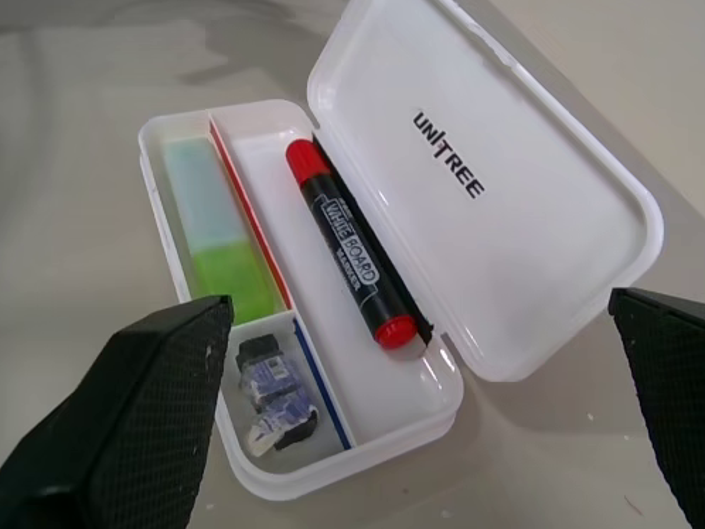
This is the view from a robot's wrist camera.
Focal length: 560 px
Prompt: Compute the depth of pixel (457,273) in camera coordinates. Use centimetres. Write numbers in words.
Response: twenty-four centimetres

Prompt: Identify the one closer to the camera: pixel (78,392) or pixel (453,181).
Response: pixel (78,392)

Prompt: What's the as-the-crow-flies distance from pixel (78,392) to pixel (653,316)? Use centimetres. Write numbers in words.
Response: eight centimetres

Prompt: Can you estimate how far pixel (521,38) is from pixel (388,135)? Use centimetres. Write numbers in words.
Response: twenty-three centimetres

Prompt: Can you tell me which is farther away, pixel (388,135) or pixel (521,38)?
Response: pixel (521,38)

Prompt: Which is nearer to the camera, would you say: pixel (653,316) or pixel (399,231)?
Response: pixel (653,316)

